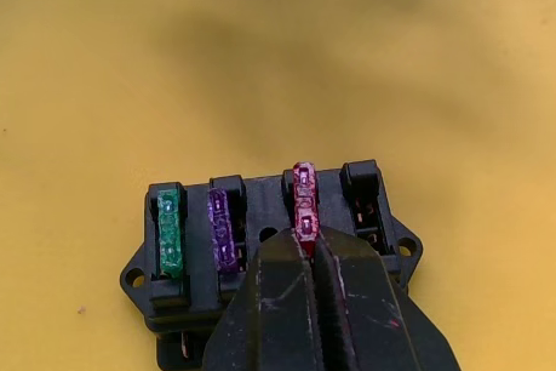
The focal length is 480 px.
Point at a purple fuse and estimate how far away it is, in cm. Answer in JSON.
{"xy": [223, 229], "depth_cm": 12.3}
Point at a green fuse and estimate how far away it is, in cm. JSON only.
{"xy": [168, 234], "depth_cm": 12.2}
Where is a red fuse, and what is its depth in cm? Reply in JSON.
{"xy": [302, 194], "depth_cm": 11.1}
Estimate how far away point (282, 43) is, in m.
0.180
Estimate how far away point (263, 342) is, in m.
0.063
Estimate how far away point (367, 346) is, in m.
0.063
